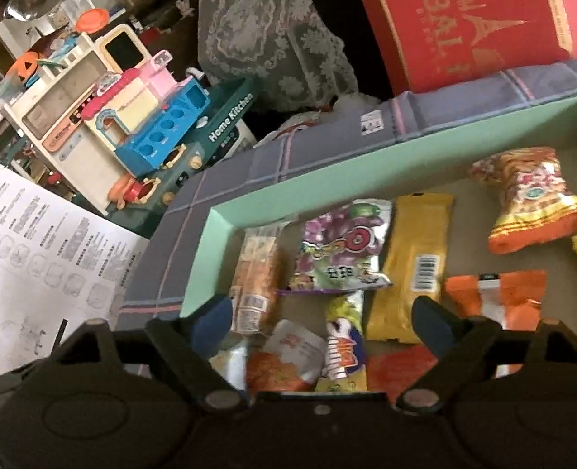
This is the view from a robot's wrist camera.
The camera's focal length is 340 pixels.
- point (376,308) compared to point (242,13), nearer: point (376,308)
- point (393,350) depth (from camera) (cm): 21.8
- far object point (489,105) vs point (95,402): point (489,105)
